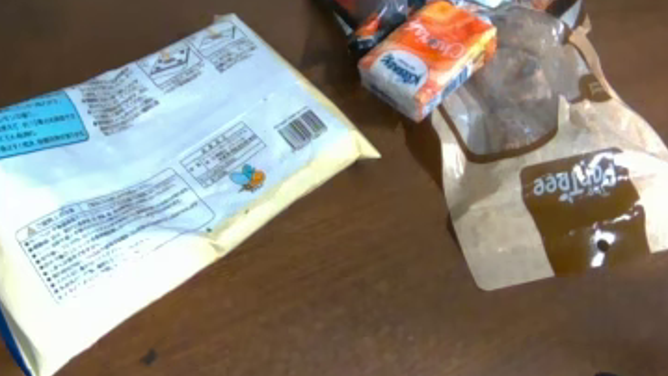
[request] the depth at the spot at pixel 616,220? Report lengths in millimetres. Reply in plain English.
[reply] It's about 367 mm away.
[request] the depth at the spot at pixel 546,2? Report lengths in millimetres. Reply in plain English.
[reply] It's about 455 mm away.
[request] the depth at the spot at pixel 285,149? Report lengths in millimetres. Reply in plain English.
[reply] It's about 316 mm away.
